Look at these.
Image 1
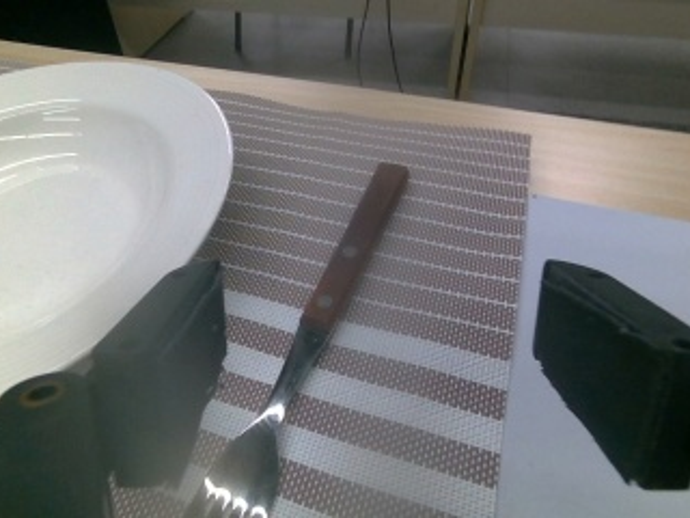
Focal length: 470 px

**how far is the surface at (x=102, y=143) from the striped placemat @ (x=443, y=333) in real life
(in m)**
Looks like 0.199 m.

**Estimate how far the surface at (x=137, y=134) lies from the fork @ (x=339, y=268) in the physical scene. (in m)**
It's about 0.130 m.

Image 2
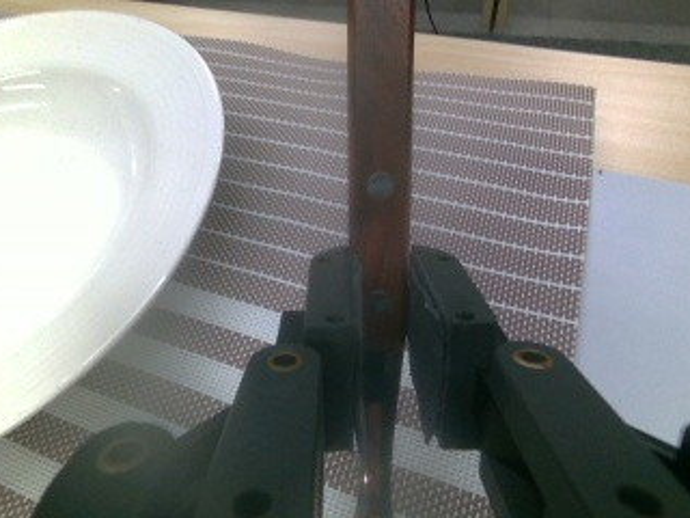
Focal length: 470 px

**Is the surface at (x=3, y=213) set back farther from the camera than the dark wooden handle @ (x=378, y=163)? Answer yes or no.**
yes

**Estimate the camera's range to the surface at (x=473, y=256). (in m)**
Maybe 0.167 m.

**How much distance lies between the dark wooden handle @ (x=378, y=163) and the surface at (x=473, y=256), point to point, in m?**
Approximately 0.092 m.

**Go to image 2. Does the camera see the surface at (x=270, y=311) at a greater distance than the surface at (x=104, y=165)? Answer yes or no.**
no

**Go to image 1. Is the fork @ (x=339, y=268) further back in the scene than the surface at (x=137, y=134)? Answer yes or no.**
no

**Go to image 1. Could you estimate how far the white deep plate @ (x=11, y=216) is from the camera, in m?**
0.225 m from the camera.

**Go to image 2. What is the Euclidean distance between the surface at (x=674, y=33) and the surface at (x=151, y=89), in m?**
Approximately 1.518 m.

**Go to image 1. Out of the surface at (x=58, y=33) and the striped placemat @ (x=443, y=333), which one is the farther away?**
The farther one is the surface at (x=58, y=33).

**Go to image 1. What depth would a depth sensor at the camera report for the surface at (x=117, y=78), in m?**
Somewhere near 0.249 m.

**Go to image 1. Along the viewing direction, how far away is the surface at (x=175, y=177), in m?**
I'd say 0.205 m.

